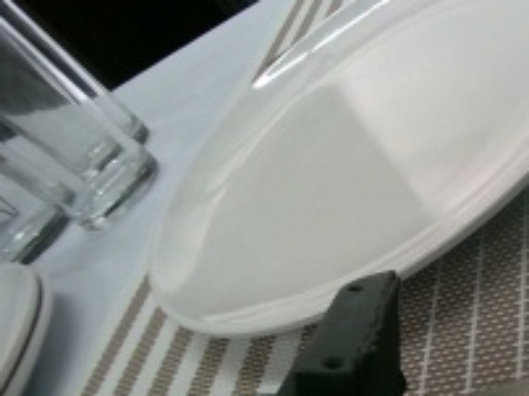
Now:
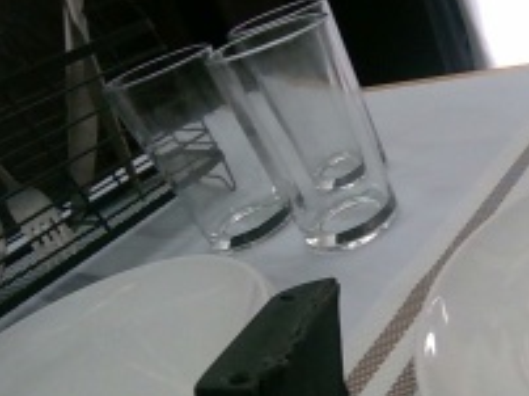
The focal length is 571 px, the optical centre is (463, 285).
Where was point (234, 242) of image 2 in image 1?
[26, 259]
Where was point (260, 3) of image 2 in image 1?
hidden
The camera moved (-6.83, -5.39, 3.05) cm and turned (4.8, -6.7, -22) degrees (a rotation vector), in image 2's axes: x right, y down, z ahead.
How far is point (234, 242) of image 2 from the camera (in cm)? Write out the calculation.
Same point in image 1: (26, 259)
Lens distortion: too large to triangulate
Depth ≈ 34.6 cm
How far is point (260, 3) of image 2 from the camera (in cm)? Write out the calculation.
Same point in image 1: hidden, so can't triangulate
Depth ≈ 146.9 cm
